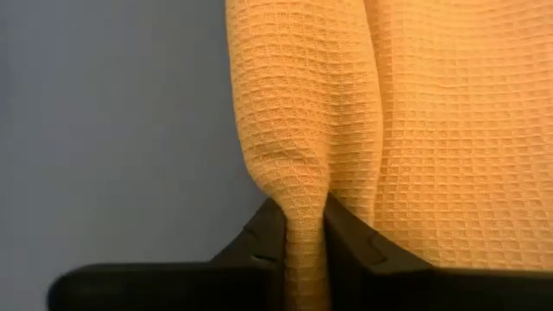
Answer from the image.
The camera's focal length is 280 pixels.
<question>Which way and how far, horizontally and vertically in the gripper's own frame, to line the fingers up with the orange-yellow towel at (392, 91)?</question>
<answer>You'd move 3.4cm right and 4.2cm up.</answer>
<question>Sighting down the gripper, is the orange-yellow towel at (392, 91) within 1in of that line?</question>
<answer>no</answer>
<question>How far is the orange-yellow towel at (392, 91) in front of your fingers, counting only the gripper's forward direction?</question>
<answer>About 1.3cm, forward only.</answer>
